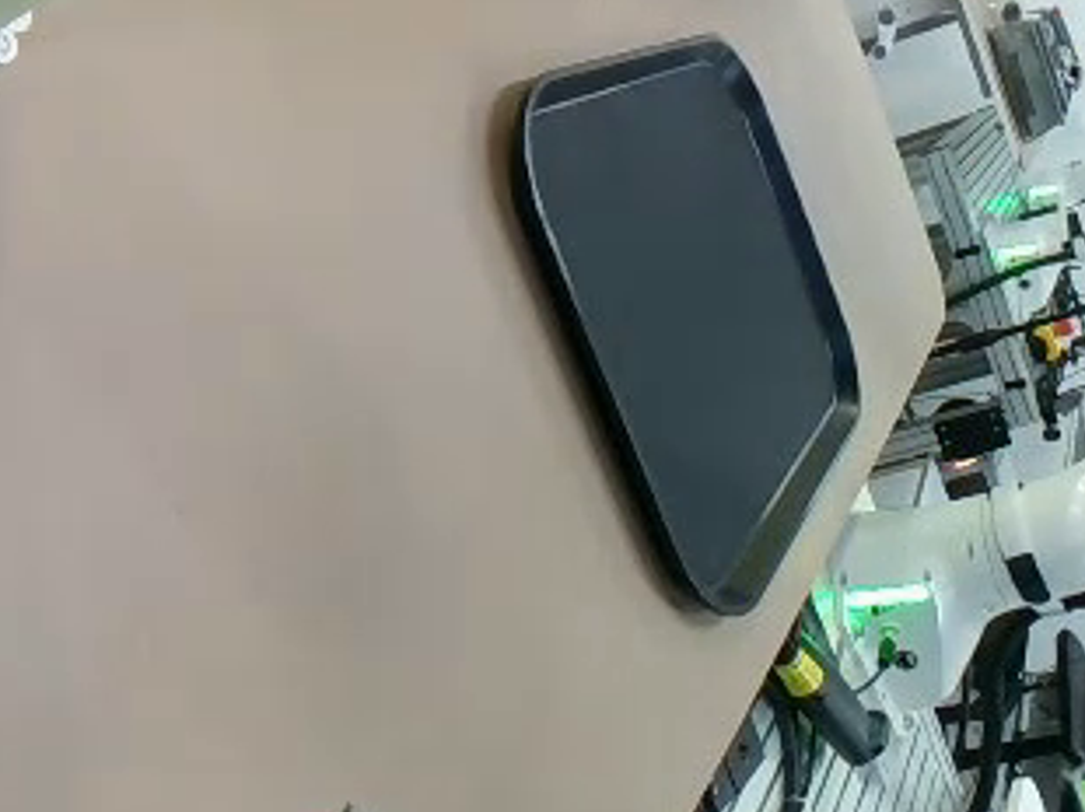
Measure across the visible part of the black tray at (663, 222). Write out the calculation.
Actual span ≈ 28.4 cm
Edges: (606, 64), (788, 545)
Apparent span = √((788 - 606)² + (545 - 64)²) = 514 px
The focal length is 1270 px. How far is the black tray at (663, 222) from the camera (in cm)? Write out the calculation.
Distance from the camera = focal length × actual span / apparent span = 1270 × 28.4 / 514 = 70.2 cm
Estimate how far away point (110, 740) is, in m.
0.267
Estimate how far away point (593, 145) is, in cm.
63.2
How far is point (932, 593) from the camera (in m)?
0.998
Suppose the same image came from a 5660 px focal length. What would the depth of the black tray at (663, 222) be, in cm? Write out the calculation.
Distance from the camera = focal length × actual span / apparent span = 5660 × 28.4 / 514 = 312.7 cm
